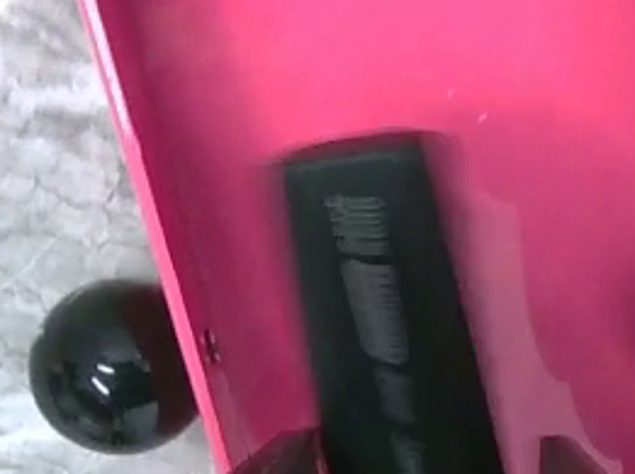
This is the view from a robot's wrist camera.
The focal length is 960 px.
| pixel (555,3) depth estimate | 183 millimeters |
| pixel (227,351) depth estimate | 189 millimeters |
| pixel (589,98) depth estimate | 188 millimeters |
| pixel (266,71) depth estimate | 179 millimeters |
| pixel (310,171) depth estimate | 132 millimeters |
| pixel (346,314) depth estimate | 133 millimeters |
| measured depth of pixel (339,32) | 179 millimeters |
